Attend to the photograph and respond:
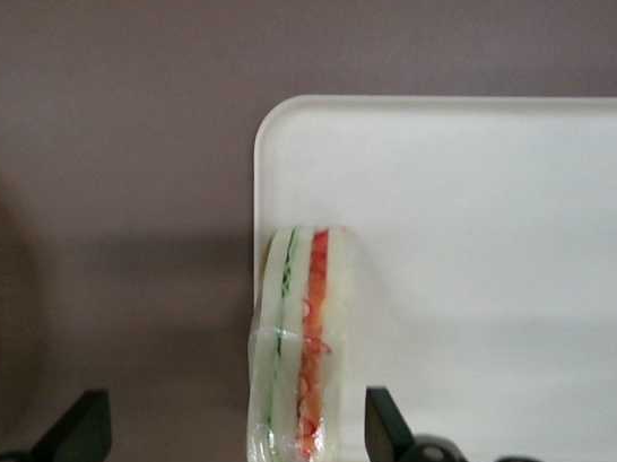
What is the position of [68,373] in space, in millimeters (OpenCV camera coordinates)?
(-189, 112, 332)

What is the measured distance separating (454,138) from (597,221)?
0.358ft

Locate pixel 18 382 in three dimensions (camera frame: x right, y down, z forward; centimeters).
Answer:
(-23.1, 12.1, 33.5)

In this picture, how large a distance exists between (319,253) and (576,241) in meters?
0.172

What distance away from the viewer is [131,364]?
32.9cm

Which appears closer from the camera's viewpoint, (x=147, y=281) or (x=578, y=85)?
(x=578, y=85)

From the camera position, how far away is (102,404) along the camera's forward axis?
5.36 inches

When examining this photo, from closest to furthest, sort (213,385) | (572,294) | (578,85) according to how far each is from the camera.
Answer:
(578,85)
(572,294)
(213,385)

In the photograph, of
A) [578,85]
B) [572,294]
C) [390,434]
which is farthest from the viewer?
[572,294]

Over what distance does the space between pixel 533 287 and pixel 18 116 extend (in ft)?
1.236

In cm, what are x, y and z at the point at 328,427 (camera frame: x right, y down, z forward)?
(1.2, 11.5, 25.2)

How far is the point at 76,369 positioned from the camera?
1.087 ft

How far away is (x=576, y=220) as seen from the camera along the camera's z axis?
0.293m

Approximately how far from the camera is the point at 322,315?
0.255m

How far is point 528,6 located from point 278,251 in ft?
0.706

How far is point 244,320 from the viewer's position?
318 millimetres

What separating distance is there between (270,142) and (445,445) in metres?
0.256

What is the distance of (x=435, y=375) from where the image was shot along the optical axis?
315mm

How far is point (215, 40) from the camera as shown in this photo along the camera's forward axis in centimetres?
28.8

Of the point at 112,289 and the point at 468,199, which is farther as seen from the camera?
the point at 112,289

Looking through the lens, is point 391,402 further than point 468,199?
No

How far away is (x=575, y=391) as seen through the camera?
31.2 centimetres

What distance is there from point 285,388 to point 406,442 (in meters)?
0.132
